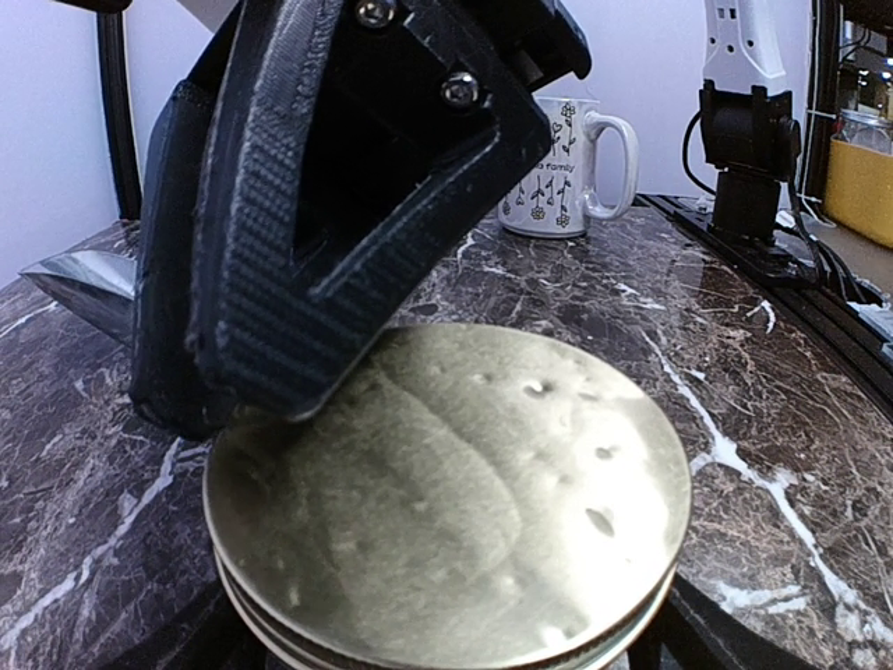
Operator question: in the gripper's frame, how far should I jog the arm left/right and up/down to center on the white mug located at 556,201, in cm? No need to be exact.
10 right, then 4 up
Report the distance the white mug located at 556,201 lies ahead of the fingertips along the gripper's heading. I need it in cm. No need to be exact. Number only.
33
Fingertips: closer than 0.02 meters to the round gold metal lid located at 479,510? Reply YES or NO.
NO.
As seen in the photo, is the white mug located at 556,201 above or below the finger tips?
Above.
